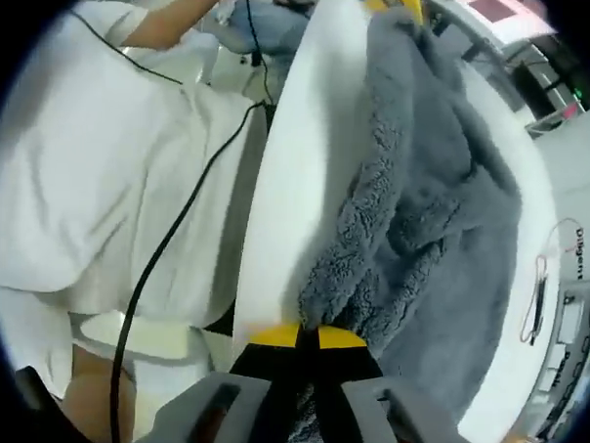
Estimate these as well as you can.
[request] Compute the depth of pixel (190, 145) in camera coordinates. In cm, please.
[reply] I'd say 20.8 centimetres.
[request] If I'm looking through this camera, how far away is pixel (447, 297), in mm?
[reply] I'd say 117 millimetres.
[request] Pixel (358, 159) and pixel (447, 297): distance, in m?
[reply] Around 0.126 metres, point to point.
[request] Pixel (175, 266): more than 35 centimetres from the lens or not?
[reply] no
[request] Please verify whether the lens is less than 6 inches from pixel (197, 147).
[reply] no
